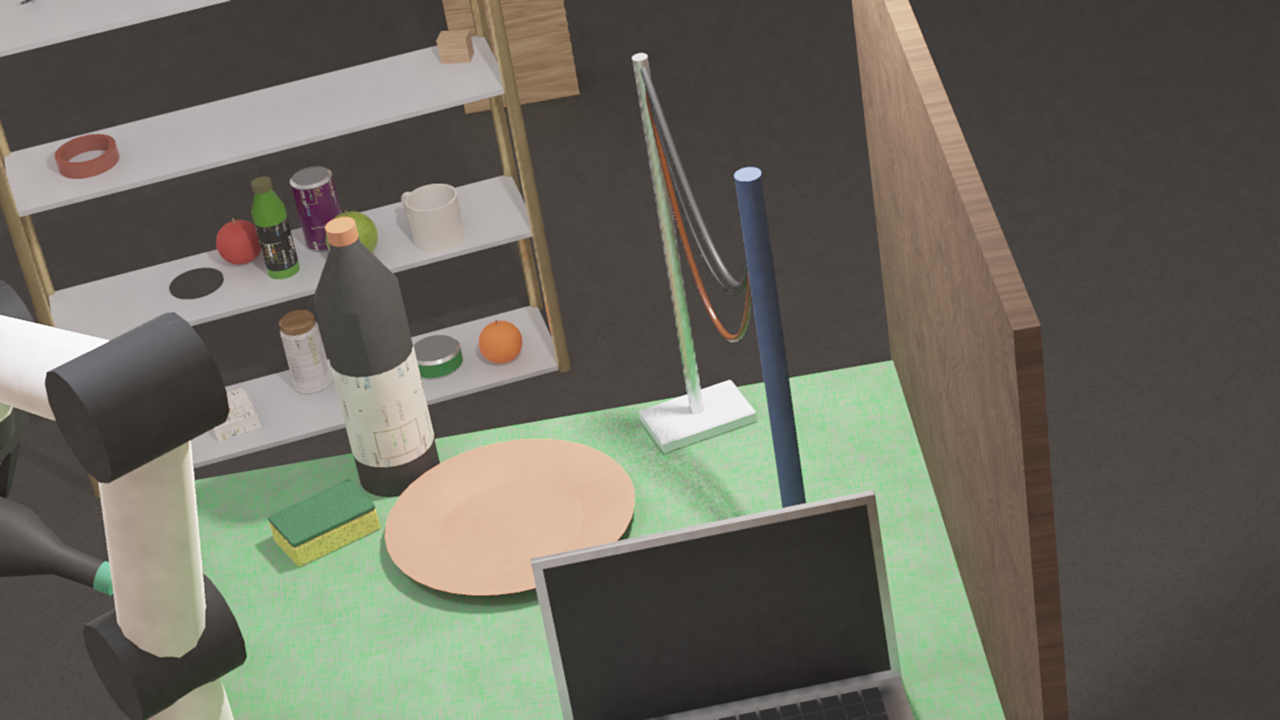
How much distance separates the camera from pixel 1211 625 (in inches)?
137.74

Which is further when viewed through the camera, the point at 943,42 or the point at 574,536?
the point at 943,42

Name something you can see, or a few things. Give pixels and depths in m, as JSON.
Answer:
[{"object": "plate", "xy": [506, 514], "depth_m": 2.717}, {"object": "sponge", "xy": [324, 522], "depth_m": 2.704}]

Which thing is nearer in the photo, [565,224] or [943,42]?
[565,224]

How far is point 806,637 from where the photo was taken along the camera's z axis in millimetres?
2383

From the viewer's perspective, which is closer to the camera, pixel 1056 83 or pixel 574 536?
pixel 574 536

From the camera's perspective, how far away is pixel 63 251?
15.719ft

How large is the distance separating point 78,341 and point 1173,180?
2683 mm

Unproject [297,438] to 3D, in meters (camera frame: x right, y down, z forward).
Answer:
(-0.544, 0.125, 4.173)

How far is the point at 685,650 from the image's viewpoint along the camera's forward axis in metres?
2.375

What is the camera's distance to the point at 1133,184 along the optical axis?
444.8 cm

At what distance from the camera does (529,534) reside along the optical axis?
105.62 inches

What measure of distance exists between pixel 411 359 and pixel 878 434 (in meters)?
0.492

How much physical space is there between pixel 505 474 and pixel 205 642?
560 millimetres

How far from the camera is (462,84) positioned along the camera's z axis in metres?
3.981

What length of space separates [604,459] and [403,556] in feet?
0.786

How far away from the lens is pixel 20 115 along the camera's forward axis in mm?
5278

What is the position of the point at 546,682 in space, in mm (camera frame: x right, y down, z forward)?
(-89, 306, 2493)
